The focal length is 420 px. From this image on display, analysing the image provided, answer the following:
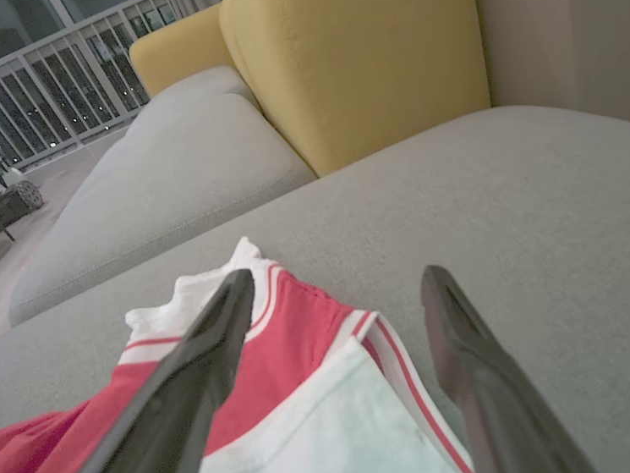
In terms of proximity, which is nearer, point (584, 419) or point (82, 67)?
point (584, 419)

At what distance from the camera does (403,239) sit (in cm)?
34.2

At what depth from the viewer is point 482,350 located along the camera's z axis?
0.080 metres

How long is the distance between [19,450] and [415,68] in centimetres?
64.6

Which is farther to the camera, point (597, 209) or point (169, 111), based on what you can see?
point (169, 111)

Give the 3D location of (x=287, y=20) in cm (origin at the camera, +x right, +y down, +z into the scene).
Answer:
(-3.8, -30.5, 59.6)

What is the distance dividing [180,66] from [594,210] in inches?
112.47

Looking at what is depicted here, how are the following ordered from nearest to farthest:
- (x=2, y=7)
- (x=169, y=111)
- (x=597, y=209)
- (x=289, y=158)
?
1. (x=597, y=209)
2. (x=289, y=158)
3. (x=169, y=111)
4. (x=2, y=7)

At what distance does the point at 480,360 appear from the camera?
79 mm

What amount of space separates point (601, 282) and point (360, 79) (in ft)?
1.585

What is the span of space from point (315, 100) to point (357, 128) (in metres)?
0.080

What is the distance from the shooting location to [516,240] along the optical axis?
0.296 meters

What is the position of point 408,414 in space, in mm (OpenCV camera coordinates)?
(48, 92, 213)

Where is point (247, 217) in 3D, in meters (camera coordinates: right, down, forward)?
(-0.082, -0.024, 0.514)

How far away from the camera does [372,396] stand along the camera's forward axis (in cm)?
22.2

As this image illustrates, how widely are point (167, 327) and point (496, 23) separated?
629 millimetres

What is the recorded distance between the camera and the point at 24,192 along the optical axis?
283.4cm

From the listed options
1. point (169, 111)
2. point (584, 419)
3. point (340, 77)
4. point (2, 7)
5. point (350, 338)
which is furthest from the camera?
point (2, 7)

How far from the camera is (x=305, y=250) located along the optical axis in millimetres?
380

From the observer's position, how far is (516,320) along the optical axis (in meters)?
0.243

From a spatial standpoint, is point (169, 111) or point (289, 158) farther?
point (169, 111)

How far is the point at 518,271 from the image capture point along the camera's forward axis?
0.272 m

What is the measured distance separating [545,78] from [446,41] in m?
0.155
